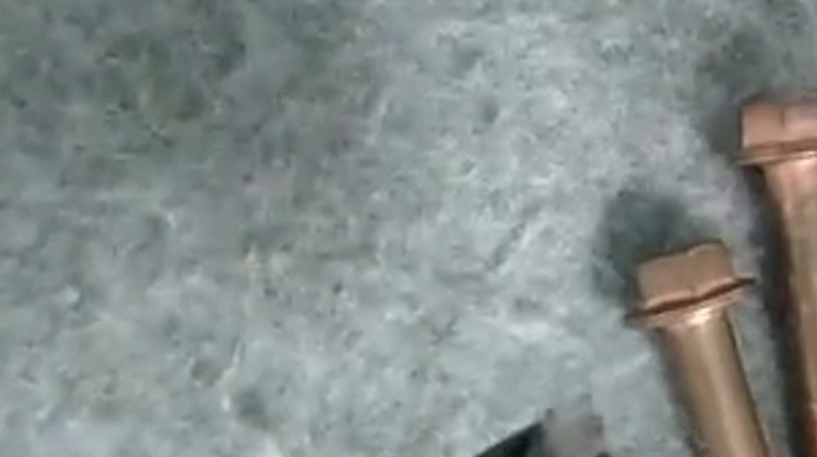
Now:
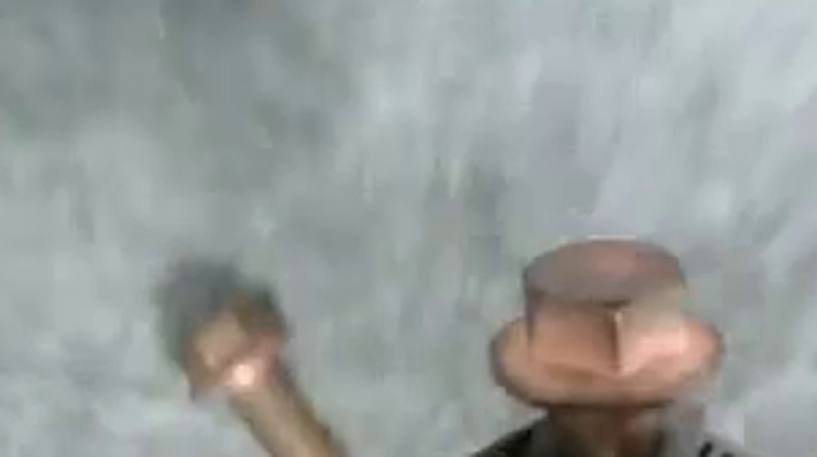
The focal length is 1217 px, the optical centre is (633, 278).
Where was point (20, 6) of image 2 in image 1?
out of view
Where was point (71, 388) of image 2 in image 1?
[438, 290]
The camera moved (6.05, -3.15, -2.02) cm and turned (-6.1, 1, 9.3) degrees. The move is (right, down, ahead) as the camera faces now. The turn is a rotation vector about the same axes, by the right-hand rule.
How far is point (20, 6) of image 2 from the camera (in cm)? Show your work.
In image 1: out of view, so can't triangulate
Estimated depth: about 20.0 cm
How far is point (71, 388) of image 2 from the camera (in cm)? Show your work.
In image 1: (438, 290)
Lens distortion: small
Corrected for the turn = (438, 290) rotated by (6.1, -1, -9.3) degrees = (410, 194)
Parallax in x = 410 - 71 = 339 px
Pixels from centre = 410 - 633 = -223 px
Depth = (focal length * move right - pixels from centre * move ahead) / parallax = (1217 * 6.05 - (-223) * (-2.02)) / 339 = (7362.85 - 450.46) / 339 = 6912.39 / 339 = 20.4 cm
